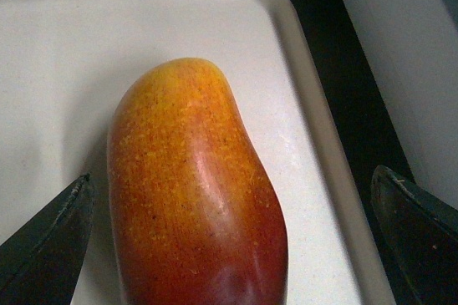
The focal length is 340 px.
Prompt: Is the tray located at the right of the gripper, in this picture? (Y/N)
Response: N

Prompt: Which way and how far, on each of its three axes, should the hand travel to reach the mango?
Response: Measured from the fingertips in the gripper frame, the mango lies 0.9 centimetres left, 0.8 centimetres down and 1.0 centimetres back.

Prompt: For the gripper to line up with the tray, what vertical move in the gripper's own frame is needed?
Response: In the gripper frame, the vertical correction needed to align with the tray is 0.8 centimetres up.

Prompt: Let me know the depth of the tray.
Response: The depth of the tray is 16.8 centimetres.

